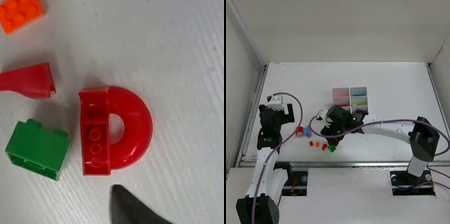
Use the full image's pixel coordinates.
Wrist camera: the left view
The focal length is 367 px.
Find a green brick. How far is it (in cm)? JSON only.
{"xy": [37, 150], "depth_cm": 19.8}
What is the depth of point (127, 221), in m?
0.11
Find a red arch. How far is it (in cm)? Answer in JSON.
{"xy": [113, 129], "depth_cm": 21.6}
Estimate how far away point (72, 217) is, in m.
0.24
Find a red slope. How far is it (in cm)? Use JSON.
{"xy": [25, 82], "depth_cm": 20.6}
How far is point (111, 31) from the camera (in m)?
0.20
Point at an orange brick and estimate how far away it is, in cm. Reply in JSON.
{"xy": [18, 10], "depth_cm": 20.0}
